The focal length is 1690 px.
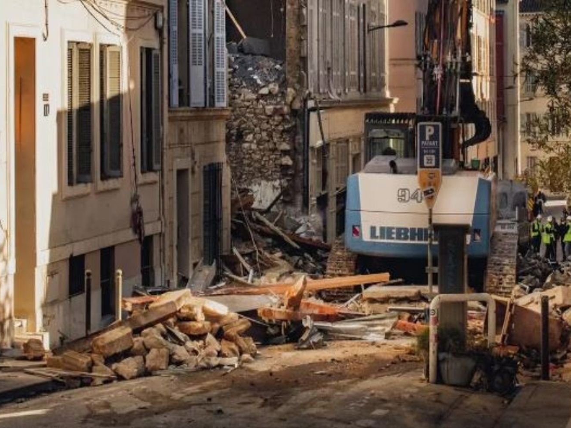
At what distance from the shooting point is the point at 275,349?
23595 millimetres

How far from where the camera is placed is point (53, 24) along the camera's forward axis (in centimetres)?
2447

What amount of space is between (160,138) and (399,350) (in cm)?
823

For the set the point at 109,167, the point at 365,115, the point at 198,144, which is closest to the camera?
the point at 109,167

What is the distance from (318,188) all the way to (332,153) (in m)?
2.29

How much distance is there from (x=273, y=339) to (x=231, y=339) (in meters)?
1.87

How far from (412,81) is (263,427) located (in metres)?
45.8

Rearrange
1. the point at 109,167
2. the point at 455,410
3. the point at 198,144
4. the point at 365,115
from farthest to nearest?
the point at 365,115
the point at 198,144
the point at 109,167
the point at 455,410

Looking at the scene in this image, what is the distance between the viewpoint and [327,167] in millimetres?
45275

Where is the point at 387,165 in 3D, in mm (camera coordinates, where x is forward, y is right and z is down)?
(31974, 1934, -922)

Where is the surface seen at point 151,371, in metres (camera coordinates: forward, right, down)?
(20.76, -1.64, 1.94)

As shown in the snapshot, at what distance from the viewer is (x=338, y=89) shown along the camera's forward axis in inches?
1866

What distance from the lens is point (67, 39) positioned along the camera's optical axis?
988 inches

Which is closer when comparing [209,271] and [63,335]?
[63,335]

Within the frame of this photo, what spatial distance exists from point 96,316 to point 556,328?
7.58m

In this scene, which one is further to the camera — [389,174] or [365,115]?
[365,115]

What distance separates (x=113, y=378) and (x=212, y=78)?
14.5m

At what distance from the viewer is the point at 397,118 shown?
4133 cm

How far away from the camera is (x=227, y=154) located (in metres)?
41.0

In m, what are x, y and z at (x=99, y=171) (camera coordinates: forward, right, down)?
(26.55, -2.92, -0.66)

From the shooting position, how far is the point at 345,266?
3212cm

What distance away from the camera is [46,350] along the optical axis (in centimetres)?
2172

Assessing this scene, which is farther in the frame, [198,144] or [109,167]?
[198,144]
